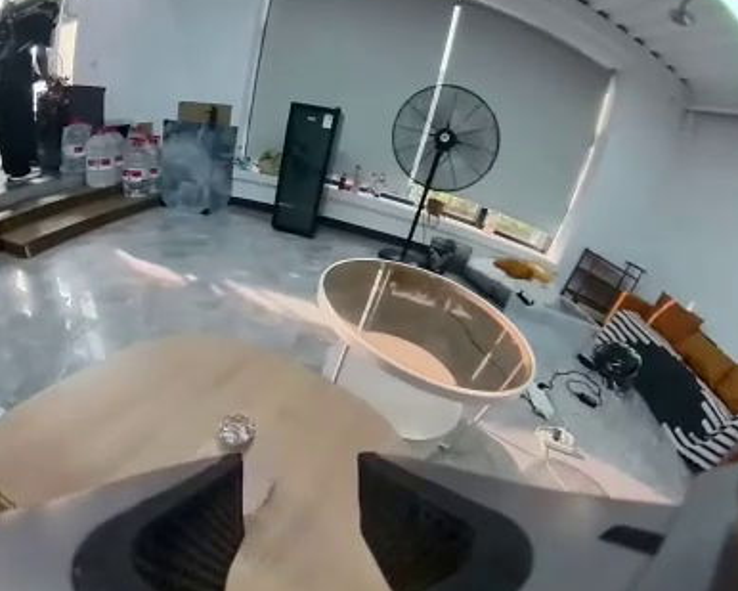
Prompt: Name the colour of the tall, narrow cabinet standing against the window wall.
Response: Black

Prompt: Depth to the spot at pixel 331,48, please.
Response: Approx. 96.3 inches.

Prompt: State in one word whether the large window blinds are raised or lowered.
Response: Lowered

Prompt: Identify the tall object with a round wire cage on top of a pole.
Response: A standing fan

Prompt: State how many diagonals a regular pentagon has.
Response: A regular pentagon has five diagonals.

